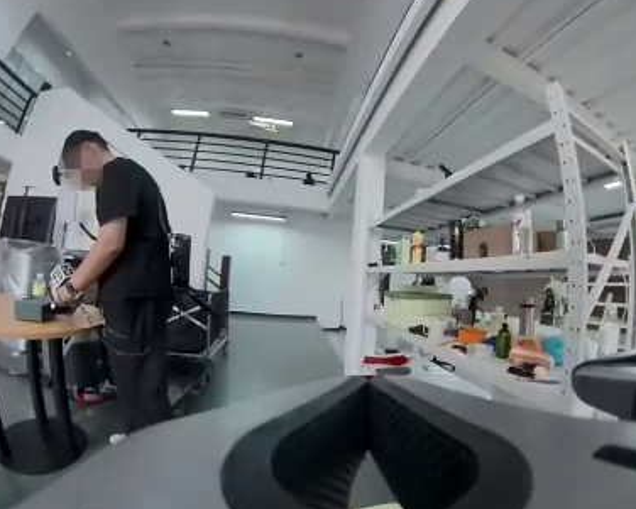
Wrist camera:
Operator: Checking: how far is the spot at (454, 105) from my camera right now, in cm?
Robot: Approx. 174.9 centimeters
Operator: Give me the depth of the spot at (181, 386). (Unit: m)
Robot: Approx. 1.657 meters
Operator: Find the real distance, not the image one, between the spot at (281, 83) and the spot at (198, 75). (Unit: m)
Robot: Approx. 1.936 meters
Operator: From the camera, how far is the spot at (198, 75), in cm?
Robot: Approx. 501.3 centimeters
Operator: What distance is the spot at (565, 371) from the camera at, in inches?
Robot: Approx. 17.7 inches
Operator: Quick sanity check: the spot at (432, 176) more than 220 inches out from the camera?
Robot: No
